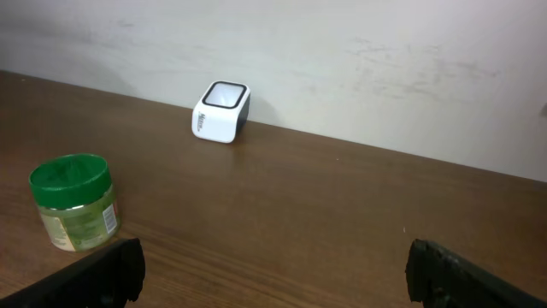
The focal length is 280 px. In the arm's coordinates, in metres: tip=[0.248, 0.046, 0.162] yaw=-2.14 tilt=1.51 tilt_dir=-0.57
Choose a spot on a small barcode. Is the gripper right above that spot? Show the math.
Small barcode: pixel (111, 222)
Spot straight below the gripper: below the image
Gap right in the image ~ -0.163 m
Gap up in the image ~ 0.163 m
Image right, in the arm's axes = (cos(yaw), sin(yaw)) = (cos(-2.14), sin(-2.14)) = (-0.539, -0.842)
Image up, in the arm's axes = (-sin(yaw), cos(yaw)) = (0.842, -0.539)
Move = gap right * image right + gap up * image up = -0.163 * (-0.539, -0.842) + 0.163 * (0.842, -0.539) = (0.225, 0.049) m
Goal = tip + move = (0.248, 0.046) + (0.225, 0.049) = (0.473, 0.095) m
Length of the move = sqrt(0.225**2 + 0.049**2) = 0.230 m
Lined up (within 0.02 m)? 0.230 >= 0.02, so no
